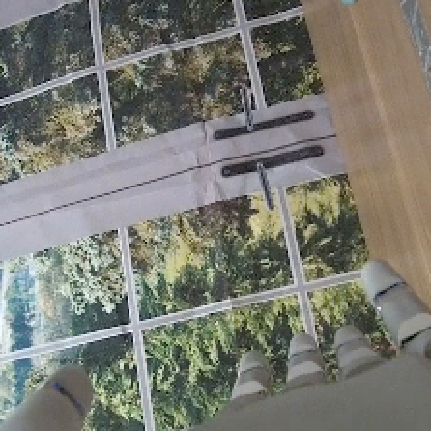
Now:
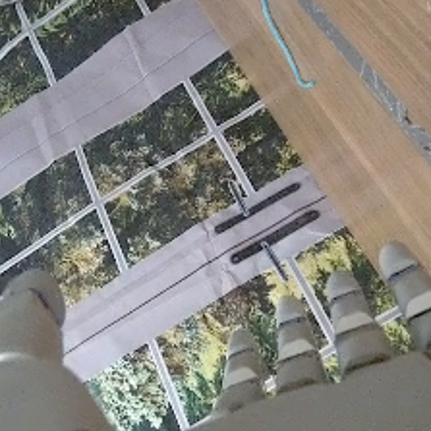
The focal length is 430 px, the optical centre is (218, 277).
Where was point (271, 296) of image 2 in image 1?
[251, 220]
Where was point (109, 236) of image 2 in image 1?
[104, 107]
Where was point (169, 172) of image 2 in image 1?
[182, 57]
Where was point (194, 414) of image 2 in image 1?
[147, 311]
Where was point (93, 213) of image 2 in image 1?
[93, 77]
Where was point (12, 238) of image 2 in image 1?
[4, 78]
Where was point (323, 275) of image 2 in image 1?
[309, 215]
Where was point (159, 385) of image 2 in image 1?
[120, 274]
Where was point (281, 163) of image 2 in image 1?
[301, 84]
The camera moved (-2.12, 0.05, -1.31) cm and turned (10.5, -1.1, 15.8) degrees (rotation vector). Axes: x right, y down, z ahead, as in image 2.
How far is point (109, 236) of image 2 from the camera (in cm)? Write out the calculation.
Match in image 1: (104, 107)
Lens distortion: small, but non-square pixels can throw off triangulation
Depth ≈ 62.1 cm
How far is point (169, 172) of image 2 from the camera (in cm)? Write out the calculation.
Match in image 1: (182, 57)
Lens distortion: small, but non-square pixels can throw off triangulation
Depth ≈ 63.0 cm
